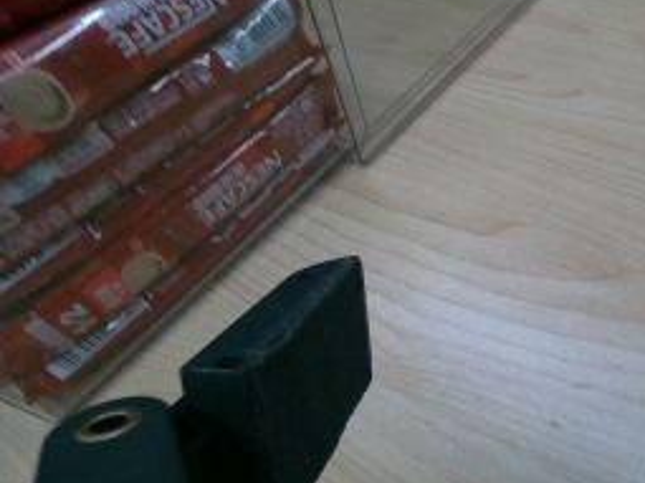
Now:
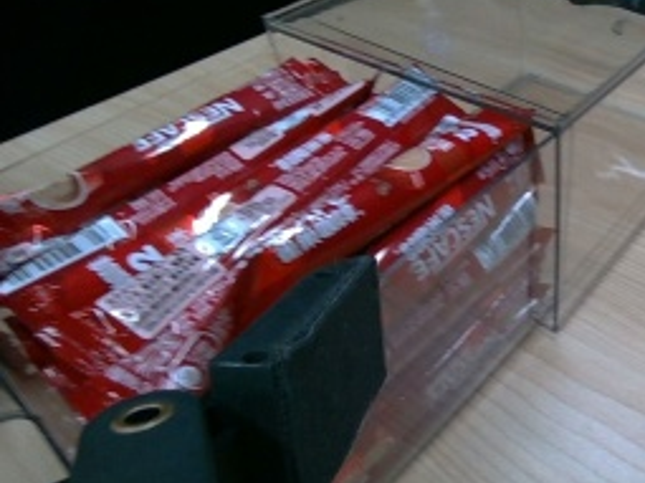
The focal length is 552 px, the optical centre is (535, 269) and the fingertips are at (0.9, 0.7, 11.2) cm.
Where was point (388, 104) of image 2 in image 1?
out of view
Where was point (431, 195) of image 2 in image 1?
out of view
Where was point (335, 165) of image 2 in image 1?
out of view
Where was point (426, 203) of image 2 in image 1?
out of view
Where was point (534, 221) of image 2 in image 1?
[297, 29]
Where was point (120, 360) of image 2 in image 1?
out of view
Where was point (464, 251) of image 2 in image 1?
[193, 39]
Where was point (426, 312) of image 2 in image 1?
[155, 104]
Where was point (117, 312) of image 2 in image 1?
out of view
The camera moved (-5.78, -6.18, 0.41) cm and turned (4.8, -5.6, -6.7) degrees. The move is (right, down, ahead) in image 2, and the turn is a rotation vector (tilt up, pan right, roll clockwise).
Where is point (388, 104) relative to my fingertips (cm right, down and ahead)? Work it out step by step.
Match in image 1: out of view, so can't triangulate
Depth by eye: about 19.7 cm
Right of the camera = (x - centre x) * depth / focal length = (388 - 535) * 19.7 / 552 = -5.2 cm
Down from the camera = (y - centre y) * depth / focal length = (104 - 269) * 19.7 / 552 = -5.9 cm
From the fingertips = (right, down, depth) - fingertips = (-5.2, -5.9, 19.7) - (0.9, 0.7, 11.2) = (-6.1, -6.6, 8.5) cm
Between the fingers? no
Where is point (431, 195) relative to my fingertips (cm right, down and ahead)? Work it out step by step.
Match in image 1: out of view, so can't triangulate
Depth by eye: about 17.0 cm
Right of the camera = (x - centre x) * depth / focal length = (431 - 535) * 17.0 / 552 = -3.2 cm
Down from the camera = (y - centre y) * depth / focal length = (195 - 269) * 17.0 / 552 = -2.3 cm
From the fingertips = (right, down, depth) - fingertips = (-3.2, -2.3, 17.0) - (0.9, 0.7, 11.2) = (-4.1, -3.0, 5.8) cm
Between the fingers? no
